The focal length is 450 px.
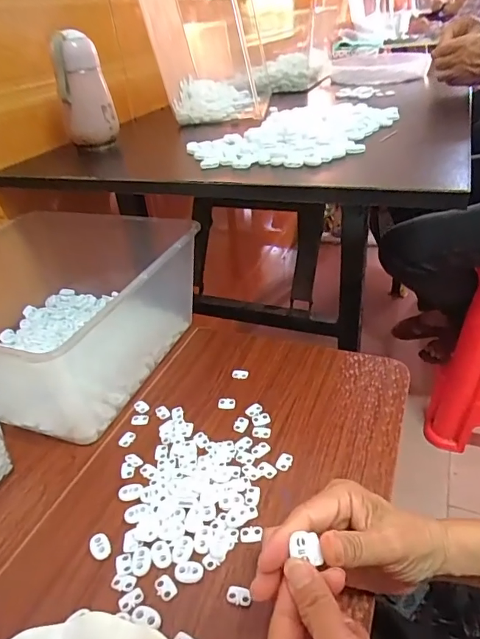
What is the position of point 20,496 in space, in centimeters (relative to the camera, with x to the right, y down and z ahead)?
(-21.2, 17.2, 43.8)

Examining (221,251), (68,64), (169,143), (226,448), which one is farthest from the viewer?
(221,251)

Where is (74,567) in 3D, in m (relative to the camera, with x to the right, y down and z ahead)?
(-0.137, 0.206, 0.376)

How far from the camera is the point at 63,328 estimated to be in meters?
0.621

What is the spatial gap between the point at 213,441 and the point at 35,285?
0.407 meters

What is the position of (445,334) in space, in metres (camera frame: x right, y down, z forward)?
(0.519, 0.038, 1.144)

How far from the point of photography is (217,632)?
324mm

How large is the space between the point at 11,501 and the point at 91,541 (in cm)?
10.9

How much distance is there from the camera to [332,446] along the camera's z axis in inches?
17.86

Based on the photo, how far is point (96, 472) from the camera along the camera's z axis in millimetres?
448

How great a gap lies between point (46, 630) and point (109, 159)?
0.579 m

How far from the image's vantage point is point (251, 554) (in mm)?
369

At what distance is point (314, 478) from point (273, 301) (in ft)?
4.231

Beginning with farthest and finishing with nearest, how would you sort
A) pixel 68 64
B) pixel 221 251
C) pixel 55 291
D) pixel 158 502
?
pixel 221 251, pixel 55 291, pixel 68 64, pixel 158 502

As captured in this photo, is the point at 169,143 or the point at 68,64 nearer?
the point at 68,64

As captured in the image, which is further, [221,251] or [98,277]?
[221,251]

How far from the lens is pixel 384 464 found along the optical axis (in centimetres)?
42.9

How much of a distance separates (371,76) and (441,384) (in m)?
0.711

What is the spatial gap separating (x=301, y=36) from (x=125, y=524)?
6.510 ft

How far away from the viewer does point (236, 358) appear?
568 mm

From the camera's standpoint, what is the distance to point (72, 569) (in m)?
0.375

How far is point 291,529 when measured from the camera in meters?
0.287

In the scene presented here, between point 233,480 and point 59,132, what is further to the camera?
point 59,132
